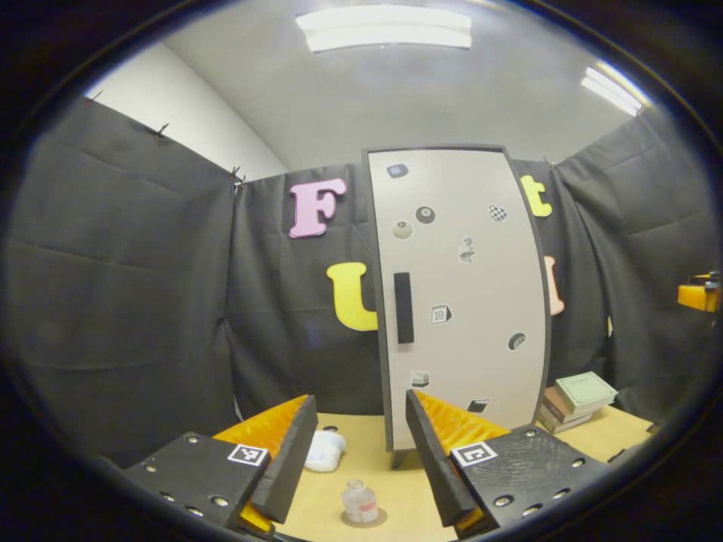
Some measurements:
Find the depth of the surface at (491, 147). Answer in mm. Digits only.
524
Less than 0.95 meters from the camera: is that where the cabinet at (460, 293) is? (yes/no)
Yes.
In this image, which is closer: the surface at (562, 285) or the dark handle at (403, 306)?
dark handle at (403, 306)
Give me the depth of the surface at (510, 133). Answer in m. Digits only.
1.925
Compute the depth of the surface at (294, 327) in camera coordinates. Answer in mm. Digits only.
1012
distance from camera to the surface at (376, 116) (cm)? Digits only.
212.9
